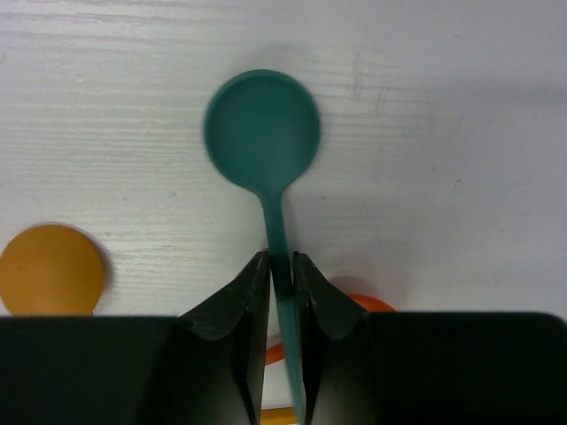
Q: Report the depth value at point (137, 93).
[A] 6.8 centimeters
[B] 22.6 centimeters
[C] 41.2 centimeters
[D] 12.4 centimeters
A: [D]
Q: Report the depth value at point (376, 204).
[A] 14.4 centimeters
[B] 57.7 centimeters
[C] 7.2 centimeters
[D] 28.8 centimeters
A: [A]
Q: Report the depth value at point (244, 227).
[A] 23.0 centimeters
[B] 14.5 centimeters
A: [B]
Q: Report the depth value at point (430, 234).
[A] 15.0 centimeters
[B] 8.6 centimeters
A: [A]
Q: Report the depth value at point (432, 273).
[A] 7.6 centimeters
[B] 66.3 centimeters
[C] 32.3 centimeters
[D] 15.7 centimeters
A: [D]
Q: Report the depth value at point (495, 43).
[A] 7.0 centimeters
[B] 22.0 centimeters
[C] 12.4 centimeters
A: [C]
